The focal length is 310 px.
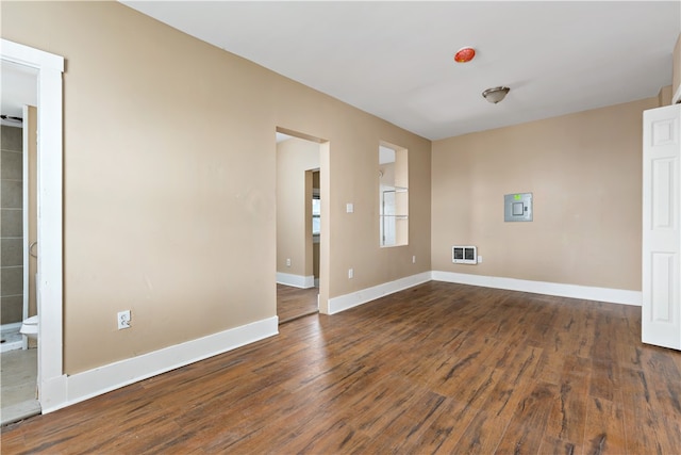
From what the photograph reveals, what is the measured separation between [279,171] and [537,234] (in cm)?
454

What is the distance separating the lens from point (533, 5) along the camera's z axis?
2.15 meters

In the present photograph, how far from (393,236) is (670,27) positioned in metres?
4.59

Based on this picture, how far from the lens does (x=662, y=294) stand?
269 centimetres

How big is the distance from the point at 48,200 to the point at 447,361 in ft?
9.53

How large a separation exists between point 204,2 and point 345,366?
281 cm

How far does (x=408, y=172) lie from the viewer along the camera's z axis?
517cm

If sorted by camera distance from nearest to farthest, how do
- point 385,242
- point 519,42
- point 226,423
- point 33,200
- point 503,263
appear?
point 226,423, point 519,42, point 33,200, point 503,263, point 385,242

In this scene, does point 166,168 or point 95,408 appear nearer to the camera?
point 95,408

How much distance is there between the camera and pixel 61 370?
1852 mm

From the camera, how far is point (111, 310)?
2.06 m

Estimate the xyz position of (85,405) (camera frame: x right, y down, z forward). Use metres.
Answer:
(-1.55, 1.08, 1.87)

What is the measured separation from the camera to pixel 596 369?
2287 millimetres

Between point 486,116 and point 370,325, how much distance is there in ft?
11.3

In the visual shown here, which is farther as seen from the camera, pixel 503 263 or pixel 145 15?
pixel 503 263

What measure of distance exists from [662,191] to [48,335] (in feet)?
15.5

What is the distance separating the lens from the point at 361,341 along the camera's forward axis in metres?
2.84

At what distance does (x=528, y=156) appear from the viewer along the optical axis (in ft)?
15.6

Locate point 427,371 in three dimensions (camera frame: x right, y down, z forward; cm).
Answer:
(64, 107, 227)

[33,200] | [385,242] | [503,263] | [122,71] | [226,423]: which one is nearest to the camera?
[226,423]

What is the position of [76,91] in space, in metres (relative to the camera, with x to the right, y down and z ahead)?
(-1.65, -0.85, 1.91)

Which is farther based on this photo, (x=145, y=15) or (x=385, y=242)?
(x=385, y=242)

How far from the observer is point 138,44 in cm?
217
